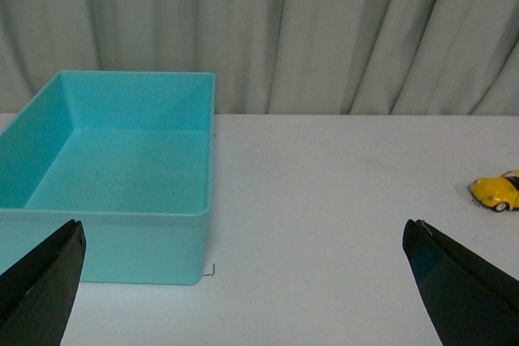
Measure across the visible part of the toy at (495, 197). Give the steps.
Physical size ≈ 4.2 cm
Endpoints: (495, 176), (495, 210)
Size in the image = 210 - 176 = 34 px
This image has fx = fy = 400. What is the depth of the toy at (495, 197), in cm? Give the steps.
Depth = focal length · physical size / size in the image = 400 · 4.2 / 34 = 49.4 cm
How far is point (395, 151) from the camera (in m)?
0.642
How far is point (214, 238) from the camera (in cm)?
44.5
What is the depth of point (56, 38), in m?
0.562
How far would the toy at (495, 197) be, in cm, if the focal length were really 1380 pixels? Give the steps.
Depth = focal length · physical size / size in the image = 1380 · 4.2 / 34 = 170.5 cm
